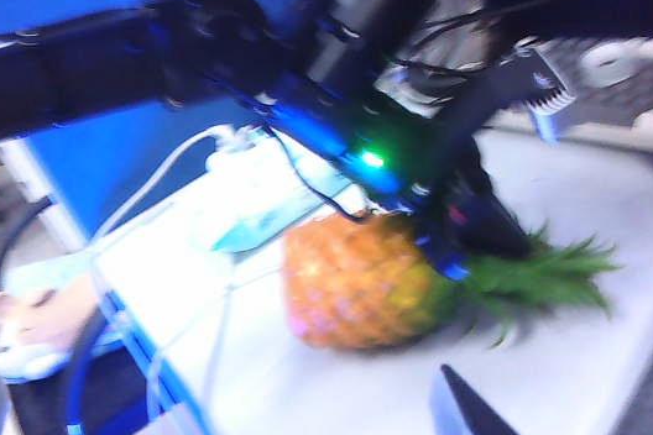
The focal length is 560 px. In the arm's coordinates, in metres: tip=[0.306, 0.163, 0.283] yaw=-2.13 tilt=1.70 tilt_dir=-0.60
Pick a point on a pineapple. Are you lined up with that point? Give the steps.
Pineapple: at (362, 282)
Where the gripper would land if it went straight down: below the image
Gap right in the image ≈ 0.013 m
Gap up in the image ≈ 0.260 m
Image right, in the arm's axes = (cos(yaw), sin(yaw)) = (cos(-2.13), sin(-2.13)) = (-0.531, -0.848)
Image up, in the arm's axes = (-sin(yaw), cos(yaw)) = (0.848, -0.531)
Move = gap right × image right + gap up × image up = 0.013 × (-0.531, -0.848) + 0.260 × (0.848, -0.531) = (0.214, -0.149) m
New position = tip + move = (0.306, 0.163) + (0.214, -0.149) = (0.520, 0.014) m
Distance to move = √(0.214² + (-0.149)²) = 0.261 m
Lined up (within 0.02 m)? 0.261 ≥ 0.02, so no
